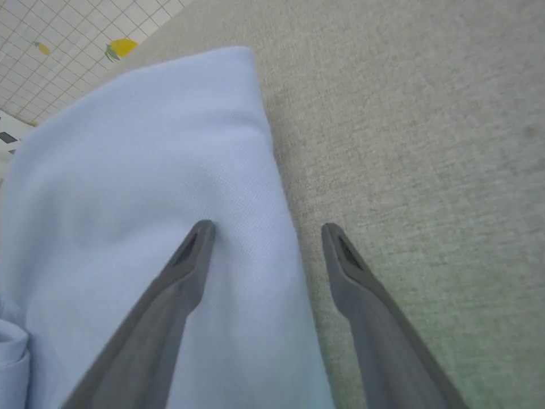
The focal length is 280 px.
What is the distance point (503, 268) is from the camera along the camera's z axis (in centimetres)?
9.0

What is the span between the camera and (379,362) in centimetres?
6.5

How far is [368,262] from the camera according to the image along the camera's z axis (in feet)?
0.358

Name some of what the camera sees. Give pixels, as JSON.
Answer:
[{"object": "blue cloth", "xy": [132, 170]}]

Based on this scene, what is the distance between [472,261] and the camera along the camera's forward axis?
9.4cm

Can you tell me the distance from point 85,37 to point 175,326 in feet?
3.413

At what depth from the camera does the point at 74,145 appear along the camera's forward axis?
128 millimetres

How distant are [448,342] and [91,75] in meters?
1.157

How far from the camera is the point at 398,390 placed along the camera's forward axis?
57 mm

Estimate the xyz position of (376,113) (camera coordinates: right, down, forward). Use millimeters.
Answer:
(46, -41, 127)

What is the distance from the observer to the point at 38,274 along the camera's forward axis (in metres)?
0.150

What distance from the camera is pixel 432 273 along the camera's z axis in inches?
3.86

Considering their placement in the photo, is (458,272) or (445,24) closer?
(458,272)

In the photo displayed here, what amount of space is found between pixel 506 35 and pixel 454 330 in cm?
11.4

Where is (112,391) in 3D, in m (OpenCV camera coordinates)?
(-0.030, 0.035, 0.051)

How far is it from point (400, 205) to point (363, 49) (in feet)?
0.281

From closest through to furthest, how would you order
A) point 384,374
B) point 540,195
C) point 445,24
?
point 384,374
point 540,195
point 445,24

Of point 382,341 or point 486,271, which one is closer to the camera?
point 382,341
